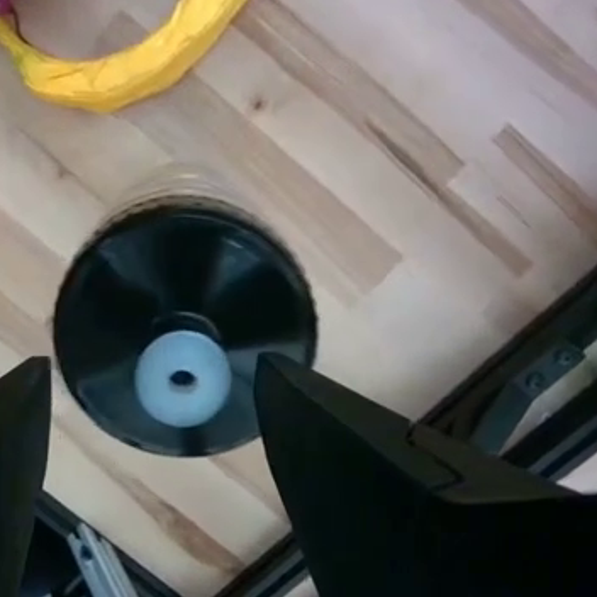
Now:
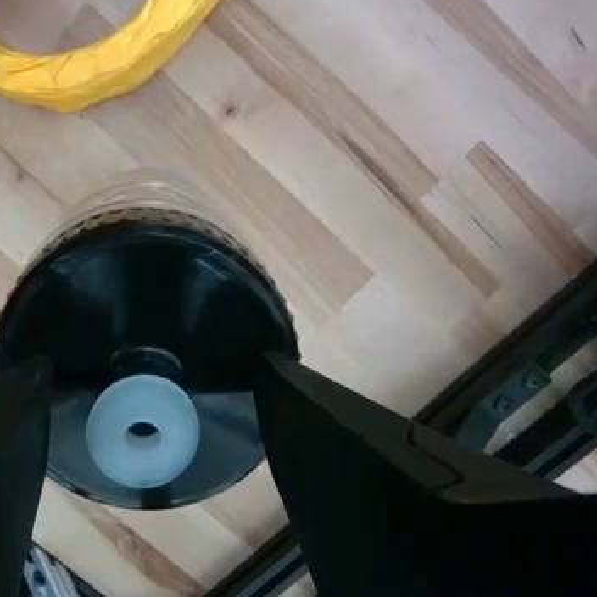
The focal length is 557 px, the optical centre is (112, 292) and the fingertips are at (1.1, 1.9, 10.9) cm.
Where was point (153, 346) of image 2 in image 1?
[190, 312]
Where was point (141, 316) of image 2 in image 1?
[178, 289]
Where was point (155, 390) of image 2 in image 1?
[193, 344]
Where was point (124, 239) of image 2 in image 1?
[162, 223]
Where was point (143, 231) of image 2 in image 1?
[178, 214]
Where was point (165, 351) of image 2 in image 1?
[200, 316]
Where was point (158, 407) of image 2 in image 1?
[196, 358]
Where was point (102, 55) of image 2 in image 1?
[136, 58]
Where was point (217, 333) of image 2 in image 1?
[243, 296]
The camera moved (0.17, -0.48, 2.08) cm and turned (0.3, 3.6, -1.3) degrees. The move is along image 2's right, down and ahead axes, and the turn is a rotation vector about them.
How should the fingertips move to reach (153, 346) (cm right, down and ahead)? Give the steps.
Same point in image 1: (190, 312)
Lens distortion: small
Corrected for the turn = (190, 312) rotated by (-0.3, -3.6, 1.3) degrees = (154, 316)
Disparity in y = 316 - 346 = -30 px
Pixels from centre = 316 - 292 = 24 px
Depth = (focal length × move down - pixels from centre × move ahead) / disparity = (557 × (-0.48) - 24 × 2.08) / (-30) = (-267.36 - 49.92) / (-30) = -317.28 / (-30) = 10.6 cm
Right of the camera = (x - centre x) × depth / focal length = (153 - 112) × 10.6 / 557 = 0.8 cm
Down from the camera = (y - centre y) × depth / focal length = (346 - 292) × 10.6 / 557 = 1.0 cm
Offset = (right, down, depth) - fingertips = (0.8, 1.0, 10.6) - (1.1, 1.9, 10.9) = (-0.3, -0.9, -0.3) cm
Would the fingertips close on that exact spot? yes
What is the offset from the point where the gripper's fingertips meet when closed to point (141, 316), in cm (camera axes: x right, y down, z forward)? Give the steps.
Same point in image 1: (178, 289)
Lens distortion: small
Corrected for the turn = (178, 289) rotated by (-0.3, -3.6, 1.3) degrees = (143, 293)
Disparity in y = 293 - 316 = -23 px
Pixels from centre = 293 - 292 = 1 px
Depth = (focal length × move down - pixels from centre × move ahead) / disparity = (557 × (-0.48) - 1 × 2.08) / (-23) = (-267.36 - 2.08) / (-23) = -269.44 / (-23) = 11.7 cm
Right of the camera = (x - centre x) × depth / focal length = (141 - 112) × 11.7 / 557 = 0.6 cm
Down from the camera = (y - centre y) × depth / focal length = (316 - 292) × 11.7 / 557 = 0.5 cm
Offset = (right, down, depth) - fingertips = (0.6, 0.5, 11.7) - (1.1, 1.9, 10.9) = (-0.5, -1.4, 0.8) cm
Would the fingertips close on that exact spot? maybe
